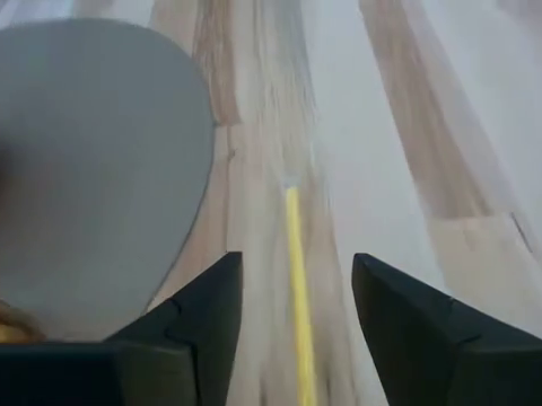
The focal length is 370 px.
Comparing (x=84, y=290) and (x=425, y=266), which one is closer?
(x=425, y=266)

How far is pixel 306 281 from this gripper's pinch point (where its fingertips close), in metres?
0.06

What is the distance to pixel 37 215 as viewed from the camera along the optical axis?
221 mm

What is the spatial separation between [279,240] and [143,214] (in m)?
0.08

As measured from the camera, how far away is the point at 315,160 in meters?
0.21

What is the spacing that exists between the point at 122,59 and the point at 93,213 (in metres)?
0.15

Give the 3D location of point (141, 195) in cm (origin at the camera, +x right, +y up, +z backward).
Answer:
(-7.6, 0.4, -21.5)

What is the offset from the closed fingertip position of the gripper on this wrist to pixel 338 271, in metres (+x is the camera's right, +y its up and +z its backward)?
(0.022, -0.013, -0.060)

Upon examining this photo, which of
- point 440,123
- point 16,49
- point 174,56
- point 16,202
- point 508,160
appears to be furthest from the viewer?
point 16,49

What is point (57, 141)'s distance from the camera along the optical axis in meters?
0.26

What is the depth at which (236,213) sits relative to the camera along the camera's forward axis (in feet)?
0.65

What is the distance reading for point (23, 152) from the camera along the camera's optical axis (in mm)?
257

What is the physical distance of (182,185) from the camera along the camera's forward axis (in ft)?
0.70

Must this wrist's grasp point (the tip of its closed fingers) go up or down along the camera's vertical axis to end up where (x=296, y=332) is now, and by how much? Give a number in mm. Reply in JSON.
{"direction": "down", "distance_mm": 37}

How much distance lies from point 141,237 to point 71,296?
0.04m

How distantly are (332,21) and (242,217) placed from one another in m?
0.17

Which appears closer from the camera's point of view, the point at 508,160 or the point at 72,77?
the point at 508,160

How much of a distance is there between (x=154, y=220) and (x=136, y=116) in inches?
3.62

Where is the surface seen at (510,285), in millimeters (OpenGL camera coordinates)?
(100, -34, -152)

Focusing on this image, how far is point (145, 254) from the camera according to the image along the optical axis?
7.58 inches

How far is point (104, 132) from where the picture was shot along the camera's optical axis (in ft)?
0.83

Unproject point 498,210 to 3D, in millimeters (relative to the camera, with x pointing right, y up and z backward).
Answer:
(106, -3, -171)

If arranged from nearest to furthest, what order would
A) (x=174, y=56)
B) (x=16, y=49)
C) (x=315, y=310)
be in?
(x=315, y=310) → (x=174, y=56) → (x=16, y=49)

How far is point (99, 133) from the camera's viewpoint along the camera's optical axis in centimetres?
25.3

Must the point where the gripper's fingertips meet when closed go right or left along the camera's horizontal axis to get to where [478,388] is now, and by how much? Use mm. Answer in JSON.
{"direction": "right", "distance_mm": 21}

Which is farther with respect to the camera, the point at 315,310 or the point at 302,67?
the point at 302,67

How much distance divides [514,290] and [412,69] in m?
0.14
